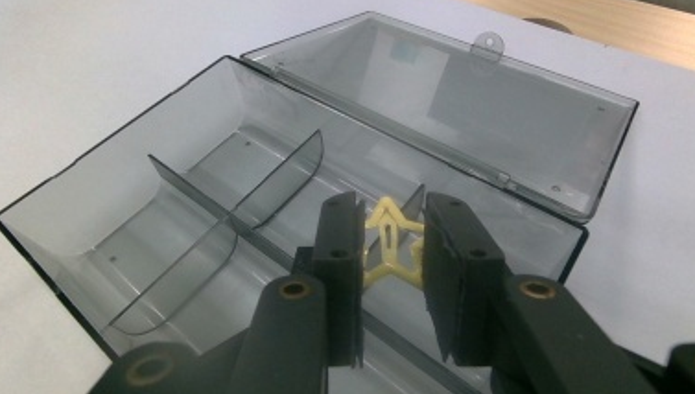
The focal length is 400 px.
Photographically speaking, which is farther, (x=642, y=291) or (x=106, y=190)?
(x=106, y=190)

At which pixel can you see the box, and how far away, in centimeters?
(74, 221), 17.9 centimeters

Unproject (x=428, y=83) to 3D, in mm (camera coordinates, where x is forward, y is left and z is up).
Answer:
(242, -49, 68)

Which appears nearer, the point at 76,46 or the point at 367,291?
the point at 367,291

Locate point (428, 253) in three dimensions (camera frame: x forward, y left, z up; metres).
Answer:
(0.092, -0.019, -0.013)

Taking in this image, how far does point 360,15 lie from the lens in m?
0.288

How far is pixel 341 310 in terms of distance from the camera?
7.5cm

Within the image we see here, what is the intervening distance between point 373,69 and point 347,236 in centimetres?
18.8

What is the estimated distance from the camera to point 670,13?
0.303 metres

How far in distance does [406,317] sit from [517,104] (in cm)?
14.1

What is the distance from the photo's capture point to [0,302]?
18.4 centimetres

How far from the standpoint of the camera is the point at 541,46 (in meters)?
0.257

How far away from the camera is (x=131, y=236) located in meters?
0.197

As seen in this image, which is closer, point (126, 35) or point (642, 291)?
point (642, 291)

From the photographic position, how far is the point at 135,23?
1.029 ft

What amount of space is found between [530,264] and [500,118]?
0.093m

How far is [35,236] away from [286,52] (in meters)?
0.173

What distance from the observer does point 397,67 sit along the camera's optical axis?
0.824 feet
